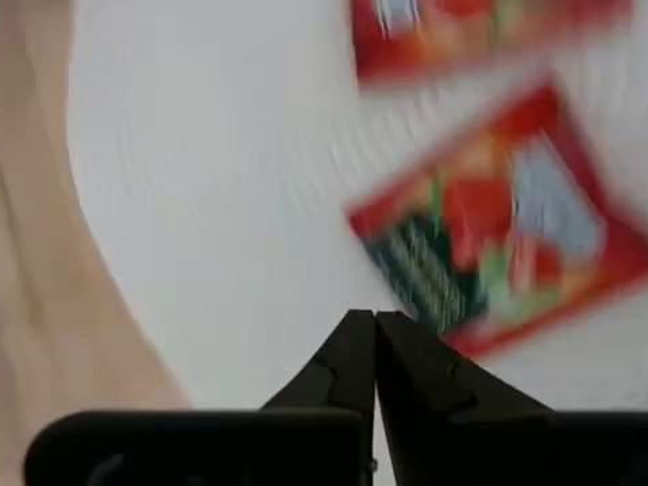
### Along the viewing direction, how far away is pixel [536, 257]?
Approximately 0.128 m

### I'd like the distance from the camera to pixel [223, 76].
Approximately 0.166 m

### What's the depth of pixel [416, 76] in this frame?
Approximately 0.135 m

### what's the real distance pixel [501, 342] to pixel [161, 263]
Approximately 0.145 m

### Depth to pixel [46, 274], please.
Approximately 0.237 m

